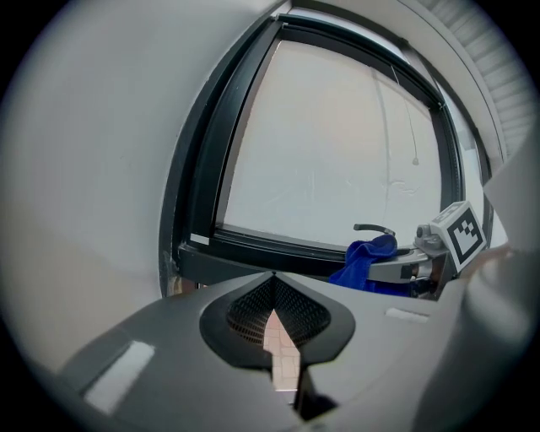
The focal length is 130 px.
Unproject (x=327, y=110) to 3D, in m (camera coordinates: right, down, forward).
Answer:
(0.151, -0.276, 0.270)

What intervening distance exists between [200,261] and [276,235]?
153 mm

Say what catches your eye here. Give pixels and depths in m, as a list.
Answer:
- cloth (367,260): 0.149 m

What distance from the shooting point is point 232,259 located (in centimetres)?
20.1

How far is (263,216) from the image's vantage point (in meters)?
0.28

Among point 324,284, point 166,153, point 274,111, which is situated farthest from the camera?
point 274,111

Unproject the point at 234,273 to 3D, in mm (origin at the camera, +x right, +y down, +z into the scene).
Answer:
(-61, 102, 198)

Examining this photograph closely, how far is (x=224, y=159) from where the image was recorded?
18.8 cm

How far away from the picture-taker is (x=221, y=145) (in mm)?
187

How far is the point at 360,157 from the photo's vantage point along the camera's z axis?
10.80 inches

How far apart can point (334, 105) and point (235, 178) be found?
339mm

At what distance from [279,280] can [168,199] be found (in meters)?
0.22

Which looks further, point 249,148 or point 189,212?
point 249,148

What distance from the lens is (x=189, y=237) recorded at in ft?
0.65

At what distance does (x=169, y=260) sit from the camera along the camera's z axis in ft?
0.61

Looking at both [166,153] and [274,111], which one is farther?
[274,111]

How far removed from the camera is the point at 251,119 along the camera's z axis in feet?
0.88

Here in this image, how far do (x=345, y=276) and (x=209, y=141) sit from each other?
12.01 inches
